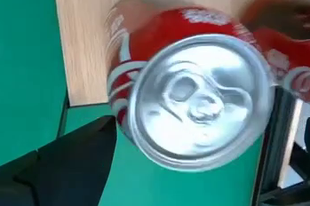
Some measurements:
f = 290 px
Operator: Estimate the distance from the fingertips to the red Coca-Cola can at [200, 100]. Answer in mm.
Robot: 13mm
